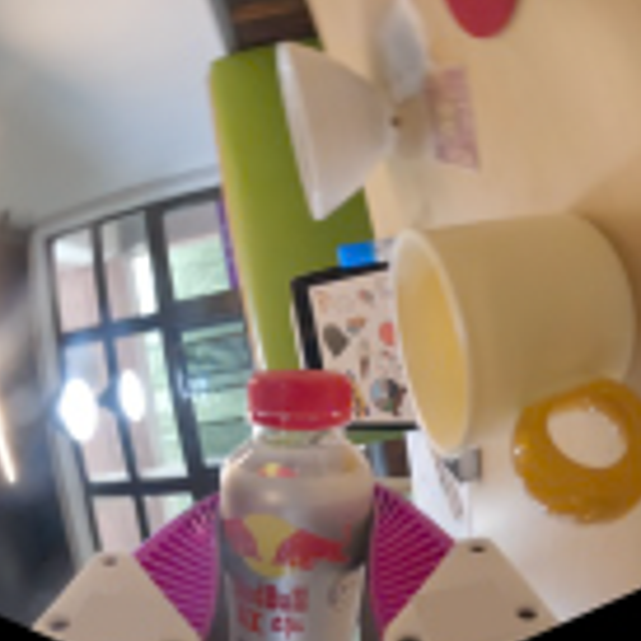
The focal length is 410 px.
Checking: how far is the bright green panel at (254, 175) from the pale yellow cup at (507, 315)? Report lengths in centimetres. The distance is about 113.4 cm.
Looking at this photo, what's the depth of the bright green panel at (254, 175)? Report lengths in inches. Looks like 44.8 in.
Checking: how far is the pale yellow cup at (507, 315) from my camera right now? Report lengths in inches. About 4.6 in from the camera.
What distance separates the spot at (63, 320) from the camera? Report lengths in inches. Approximately 117.0 in.
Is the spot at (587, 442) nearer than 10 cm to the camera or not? no
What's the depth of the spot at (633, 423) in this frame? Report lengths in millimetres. Roughly 96 mm from the viewpoint.
